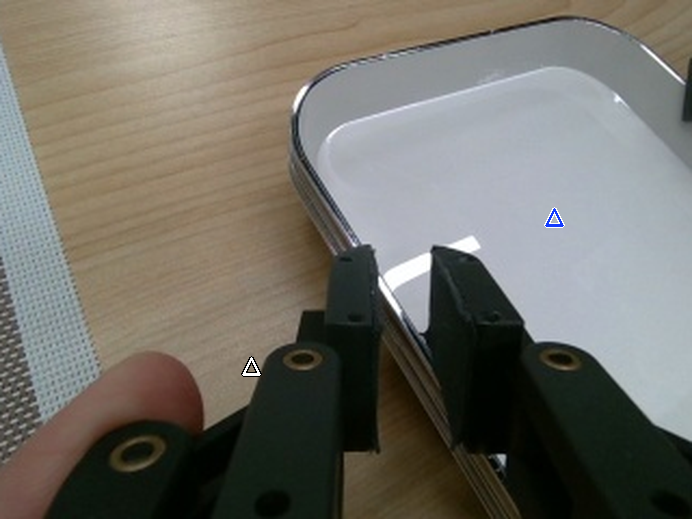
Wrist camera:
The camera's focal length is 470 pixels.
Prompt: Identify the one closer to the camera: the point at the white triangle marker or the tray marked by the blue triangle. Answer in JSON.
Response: {"result": "point at the white triangle marker"}

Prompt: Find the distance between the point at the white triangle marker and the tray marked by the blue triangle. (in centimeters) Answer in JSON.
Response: {"result_cm": 11.5}

